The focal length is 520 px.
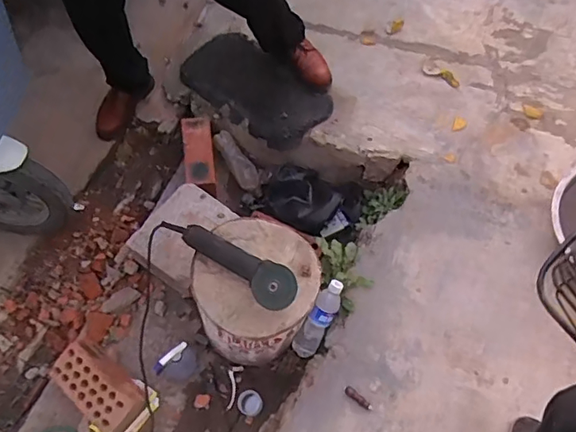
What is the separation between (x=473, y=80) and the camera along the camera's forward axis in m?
1.637

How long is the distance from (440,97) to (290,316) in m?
0.879

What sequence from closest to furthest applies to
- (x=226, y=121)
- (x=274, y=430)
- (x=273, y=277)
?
(x=273, y=277) → (x=274, y=430) → (x=226, y=121)

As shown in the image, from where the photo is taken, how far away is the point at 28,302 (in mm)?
1423

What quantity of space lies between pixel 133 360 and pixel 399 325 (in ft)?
2.294

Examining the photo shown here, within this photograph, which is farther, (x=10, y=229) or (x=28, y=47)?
(x=28, y=47)

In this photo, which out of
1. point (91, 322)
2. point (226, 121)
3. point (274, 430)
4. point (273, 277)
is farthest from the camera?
point (226, 121)

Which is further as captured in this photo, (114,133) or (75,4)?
(114,133)

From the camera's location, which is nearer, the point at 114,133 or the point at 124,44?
the point at 124,44

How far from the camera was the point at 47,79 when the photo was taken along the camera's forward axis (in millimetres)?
1648

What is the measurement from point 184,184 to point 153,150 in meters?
0.293

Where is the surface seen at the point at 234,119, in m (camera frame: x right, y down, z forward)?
(-0.163, -0.296, 1.609)

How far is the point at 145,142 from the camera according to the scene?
66.96 inches

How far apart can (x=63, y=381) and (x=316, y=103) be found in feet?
3.379

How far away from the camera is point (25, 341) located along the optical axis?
54.92 inches

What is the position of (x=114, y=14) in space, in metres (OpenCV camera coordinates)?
(-0.453, -0.527, 1.372)

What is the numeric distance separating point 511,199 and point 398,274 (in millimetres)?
388

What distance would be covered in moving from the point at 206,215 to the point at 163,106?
498mm

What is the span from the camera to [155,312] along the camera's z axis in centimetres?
143.8

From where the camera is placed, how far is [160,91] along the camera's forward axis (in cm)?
174.4

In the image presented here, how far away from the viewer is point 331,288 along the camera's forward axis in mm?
1261

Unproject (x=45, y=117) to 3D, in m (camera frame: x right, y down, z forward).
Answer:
(-0.724, -0.295, 1.567)

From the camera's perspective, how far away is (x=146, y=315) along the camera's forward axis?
1.435 m
